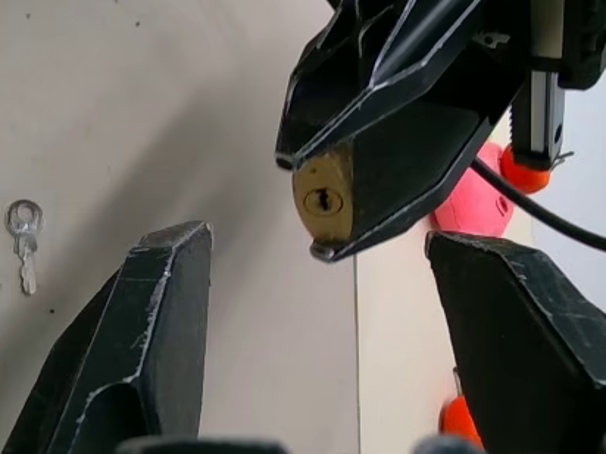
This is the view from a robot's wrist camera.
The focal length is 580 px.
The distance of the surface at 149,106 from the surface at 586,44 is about 138 millimeters.
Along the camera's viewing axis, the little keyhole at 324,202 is 110 millimeters out.
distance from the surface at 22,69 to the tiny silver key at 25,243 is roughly 49 millimeters
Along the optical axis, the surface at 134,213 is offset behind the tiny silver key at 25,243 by 40 millimeters.
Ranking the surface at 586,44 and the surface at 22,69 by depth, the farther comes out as the surface at 22,69.
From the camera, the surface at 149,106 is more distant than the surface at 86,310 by 130 millimeters.
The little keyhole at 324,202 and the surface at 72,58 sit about 109 millimeters from each other.
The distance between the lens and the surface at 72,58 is 174 millimeters.
